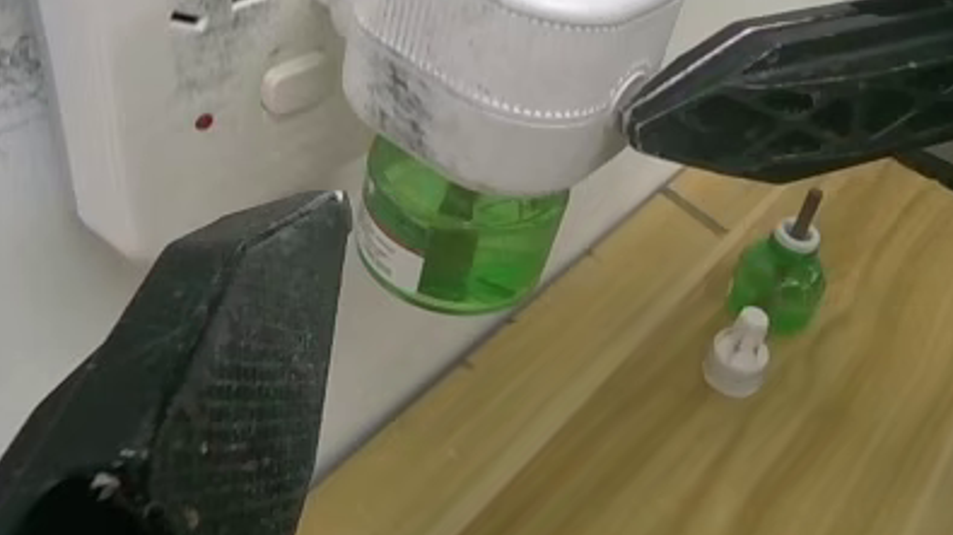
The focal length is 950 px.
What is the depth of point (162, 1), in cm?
16.5
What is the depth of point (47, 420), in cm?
6.3
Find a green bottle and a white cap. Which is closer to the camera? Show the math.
Green bottle: pixel (449, 247), depth ≈ 17.6 cm
White cap: pixel (734, 355), depth ≈ 44.2 cm
Compare the depths: 17.6 < 44.2
Answer: green bottle
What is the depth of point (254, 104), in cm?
19.2
